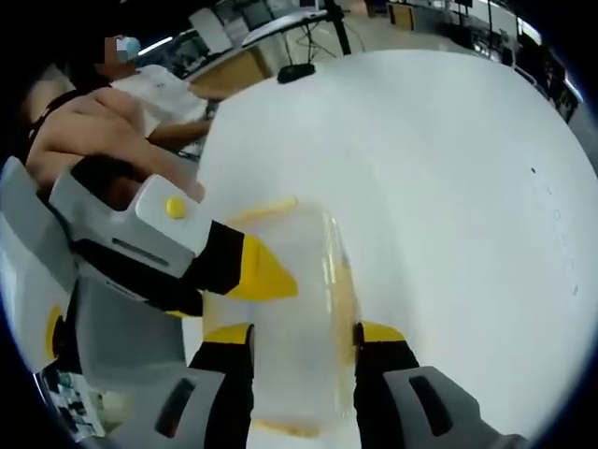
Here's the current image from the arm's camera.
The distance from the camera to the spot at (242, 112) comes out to 39 cm.
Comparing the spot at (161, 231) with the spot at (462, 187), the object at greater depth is the spot at (462, 187).
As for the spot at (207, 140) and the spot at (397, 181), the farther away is the spot at (207, 140).
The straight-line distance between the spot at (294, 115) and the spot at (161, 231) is 34 cm.
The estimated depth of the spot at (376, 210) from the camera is 20 cm.
